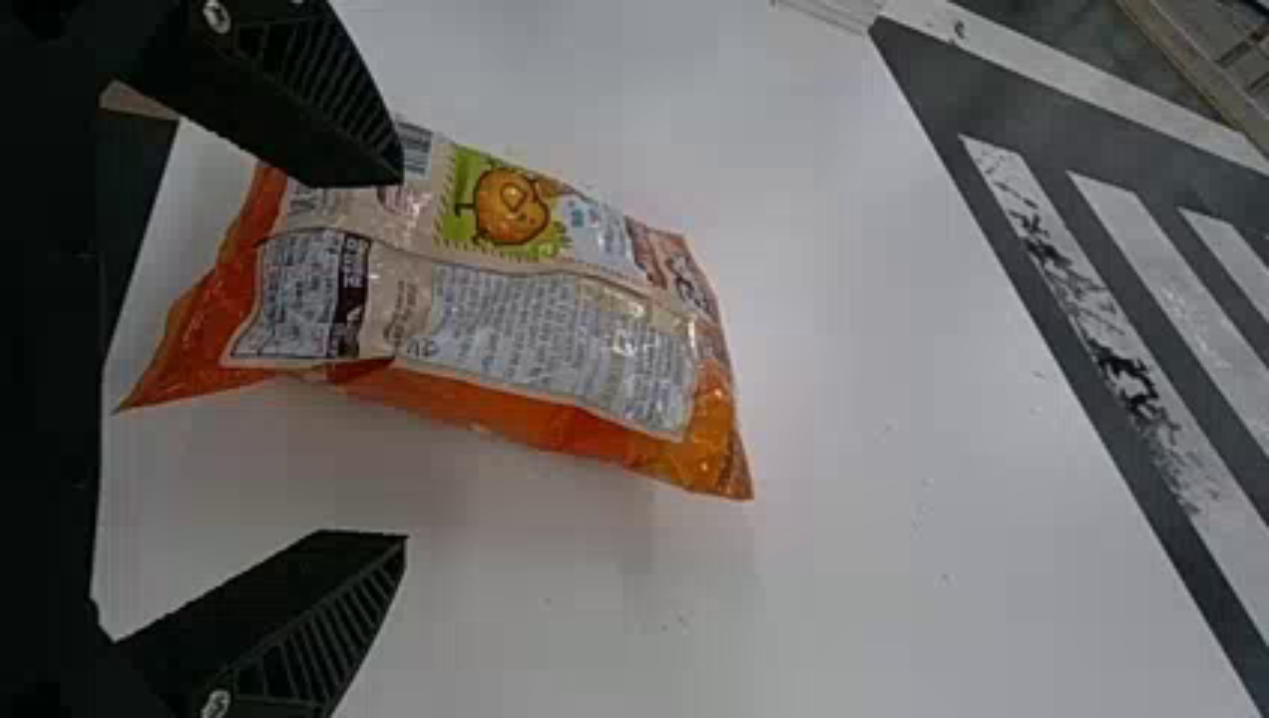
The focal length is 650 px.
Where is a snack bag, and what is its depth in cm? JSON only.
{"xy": [459, 291], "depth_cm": 23.6}
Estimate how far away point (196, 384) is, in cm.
20.9
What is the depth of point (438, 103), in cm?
39.3
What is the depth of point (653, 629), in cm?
26.8
